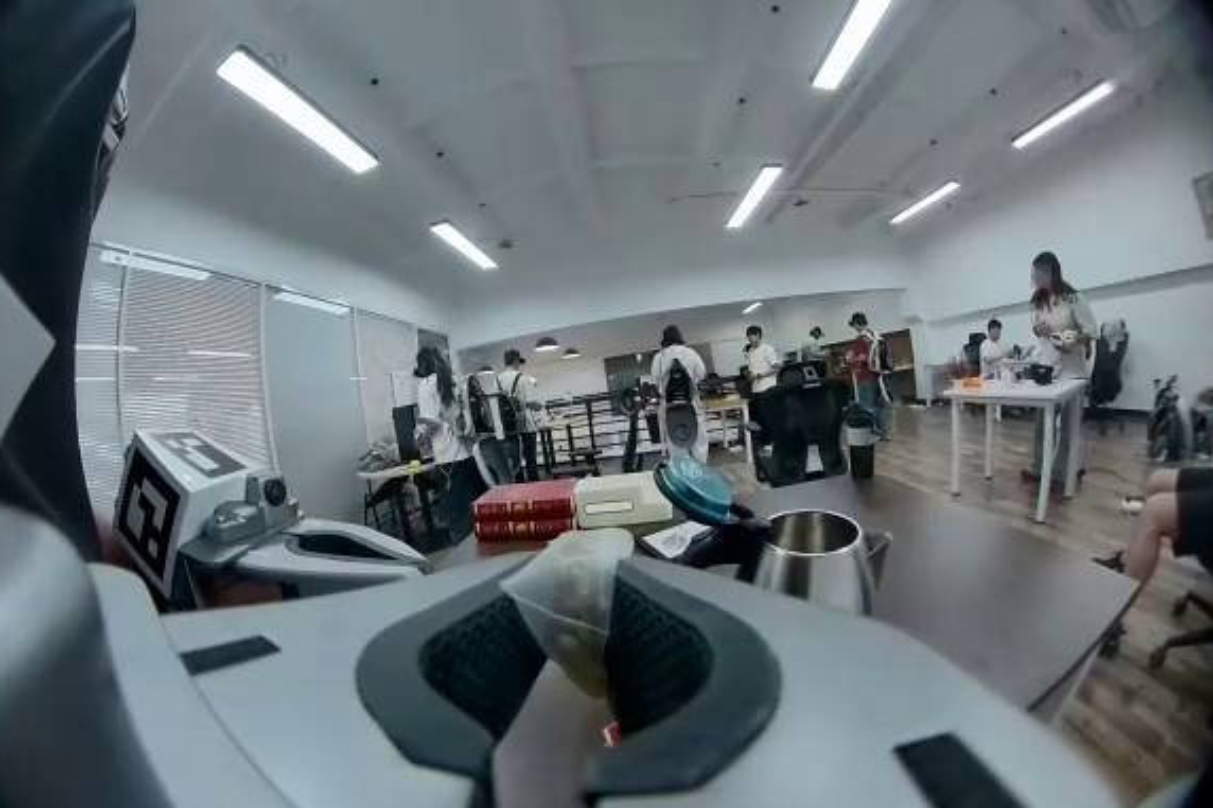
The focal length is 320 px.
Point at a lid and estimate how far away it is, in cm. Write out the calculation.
Position in the image: (688, 484)
Opposite edges: (668, 461), (728, 521)
Apparent size = √((728 - 668)² + (521 - 461)²) = 85 px
Real size ≈ 7.6 cm
Depth = focal length × real size / apparent size = 320 × 7.6 / 85 = 28.6 cm
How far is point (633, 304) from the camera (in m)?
4.910
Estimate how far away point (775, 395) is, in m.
1.654
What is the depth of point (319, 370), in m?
2.502
